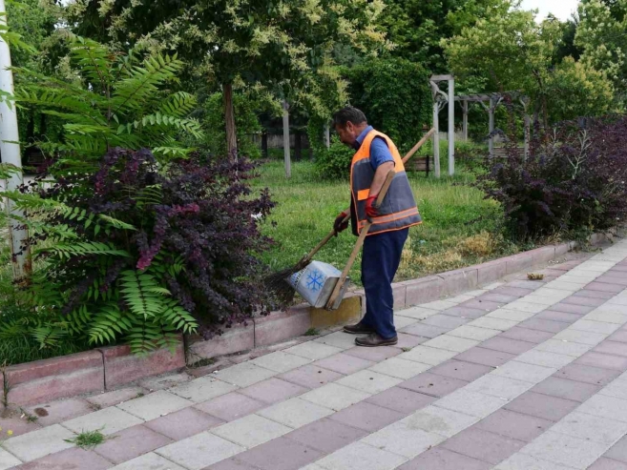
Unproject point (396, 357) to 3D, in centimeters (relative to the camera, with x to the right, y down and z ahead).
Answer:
(61, 90, 482)

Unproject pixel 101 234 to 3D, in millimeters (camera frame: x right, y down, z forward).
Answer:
(-1381, -6, 4298)

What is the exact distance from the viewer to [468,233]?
27.9 feet

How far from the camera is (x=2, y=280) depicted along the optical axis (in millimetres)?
4407

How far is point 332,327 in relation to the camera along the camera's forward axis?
556 centimetres

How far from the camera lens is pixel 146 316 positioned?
407cm

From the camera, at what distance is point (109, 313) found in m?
4.21

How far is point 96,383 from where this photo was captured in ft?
13.5

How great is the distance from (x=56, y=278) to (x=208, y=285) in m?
1.03

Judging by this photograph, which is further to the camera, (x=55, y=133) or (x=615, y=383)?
(x=55, y=133)

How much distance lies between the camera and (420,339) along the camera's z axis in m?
5.22

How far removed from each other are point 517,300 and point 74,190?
13.8ft

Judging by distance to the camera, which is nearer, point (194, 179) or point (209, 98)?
point (194, 179)

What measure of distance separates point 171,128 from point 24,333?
1.67m

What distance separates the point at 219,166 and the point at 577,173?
5.59 m

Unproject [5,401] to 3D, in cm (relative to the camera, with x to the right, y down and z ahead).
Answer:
(-174, 94, 373)

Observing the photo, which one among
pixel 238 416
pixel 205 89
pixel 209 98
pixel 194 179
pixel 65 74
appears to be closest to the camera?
pixel 238 416

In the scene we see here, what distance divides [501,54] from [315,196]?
12.0 meters

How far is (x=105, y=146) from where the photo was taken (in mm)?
4435

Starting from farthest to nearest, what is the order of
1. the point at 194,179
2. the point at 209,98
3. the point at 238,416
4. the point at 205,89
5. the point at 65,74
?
the point at 209,98, the point at 205,89, the point at 65,74, the point at 194,179, the point at 238,416

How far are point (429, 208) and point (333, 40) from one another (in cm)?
336

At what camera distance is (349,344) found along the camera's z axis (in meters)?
5.14

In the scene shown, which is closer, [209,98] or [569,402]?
[569,402]
